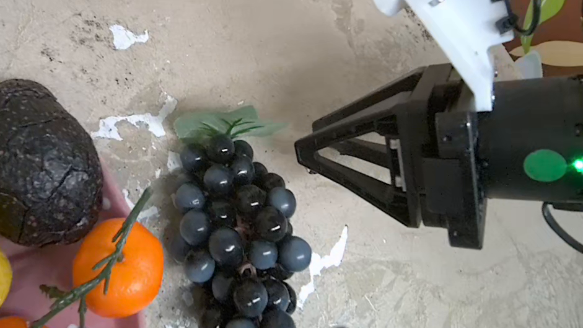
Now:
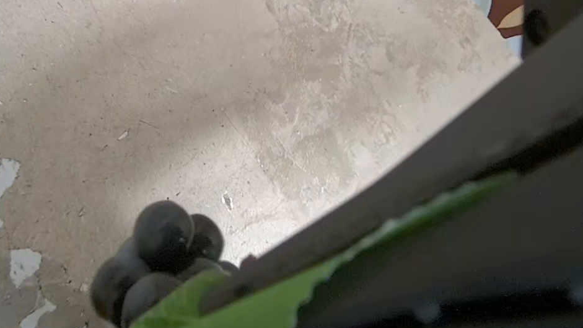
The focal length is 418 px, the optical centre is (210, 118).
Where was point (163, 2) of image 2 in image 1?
[275, 23]
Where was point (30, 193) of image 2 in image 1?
[181, 121]
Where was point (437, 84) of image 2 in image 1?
hidden
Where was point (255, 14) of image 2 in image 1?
[338, 46]
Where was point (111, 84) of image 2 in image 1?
[236, 68]
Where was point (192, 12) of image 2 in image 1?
[294, 34]
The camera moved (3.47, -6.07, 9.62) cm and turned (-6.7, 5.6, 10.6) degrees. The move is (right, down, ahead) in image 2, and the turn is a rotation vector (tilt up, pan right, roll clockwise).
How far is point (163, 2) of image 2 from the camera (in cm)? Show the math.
Same point in image 1: (275, 23)
Lens distortion: small, but non-square pixels can throw off triangulation
Depth ~ 28.9 cm
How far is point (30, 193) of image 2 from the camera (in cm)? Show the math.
Same point in image 1: (181, 121)
Lens distortion: small
With the camera's turn undone = (181, 121) rotated by (6.7, -5.6, -10.6) degrees = (136, 81)
Shift in y = 81 - 193 = -112 px
Pixels from centre = 81 - 118 = -37 px
Depth = (focal length * move down - pixels from centre * move ahead) / shift = (418 * (-6.07) - (-37) * 9.62) / (-112) = (-2537.26 - (-355.94)) / (-112) = -2181.32 / (-112) = 19.5 cm
